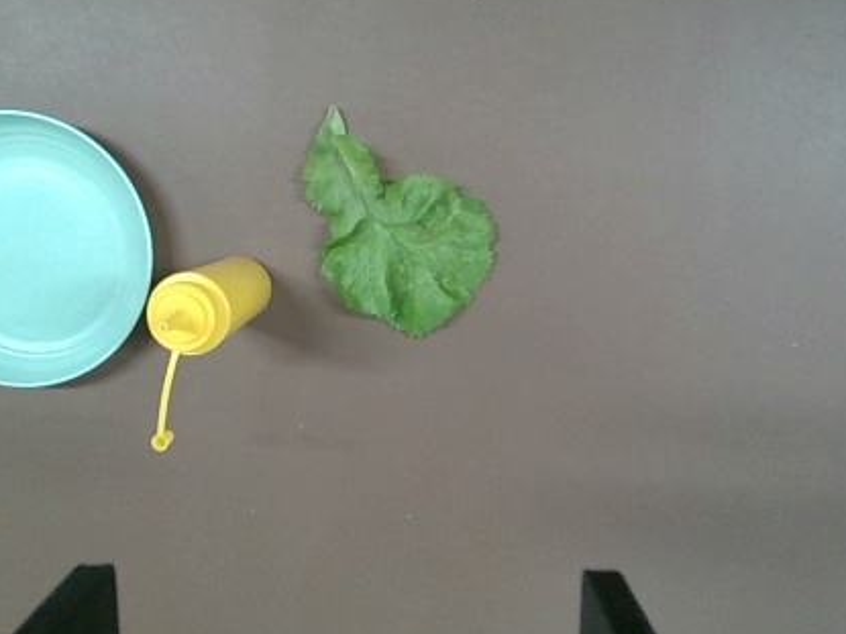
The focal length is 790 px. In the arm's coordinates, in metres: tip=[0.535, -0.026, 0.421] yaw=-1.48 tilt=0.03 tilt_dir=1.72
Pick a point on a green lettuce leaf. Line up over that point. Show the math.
Green lettuce leaf: pixel (410, 247)
Going straight down, the gripper lands at: (407, 316)
Error right in the picture: about 0.004 m
Error up in the picture: about 0.050 m
Picture right, in the arm's axes = (cos(yaw), sin(yaw)) = (cos(-1.48), sin(-1.48)) = (0.091, -0.996)
Picture up, in the arm's axes = (-sin(yaw), cos(yaw)) = (0.996, 0.091)
Move = error right * picture right + error up * picture up = 0.004 * (0.091, -0.996) + 0.050 * (0.996, 0.091) = (0.050, 0.001) m
Target = tip + move = (0.535, -0.026) + (0.050, 0.001) = (0.585, -0.025) m
Distance to move = sqrt(0.050^2 + 0.001^2) = 0.050 m
Already lined up (within 0.02 m)? 0.050 >= 0.02, so no
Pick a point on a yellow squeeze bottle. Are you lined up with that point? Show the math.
Yellow squeeze bottle: pixel (196, 306)
Going straight down, the gripper lands at: (407, 316)
Error right in the picture: about -0.111 m
Error up in the picture: about 0.026 m
Picture right, in the arm's axes = (cos(yaw), sin(yaw)) = (cos(-1.48), sin(-1.48)) = (0.091, -0.996)
Picture up, in the arm's axes = (-sin(yaw), cos(yaw)) = (0.996, 0.091)
Move = error right * picture right + error up * picture up = -0.111 * (0.091, -0.996) + 0.026 * (0.996, 0.091) = (0.016, 0.113) m
Target = tip + move = (0.535, -0.026) + (0.016, 0.113) = (0.551, 0.087) m
Distance to move = sqrt(0.016^2 + 0.113^2) = 0.114 m
Lined up (within 0.02 m)? 0.114 >= 0.02, so no
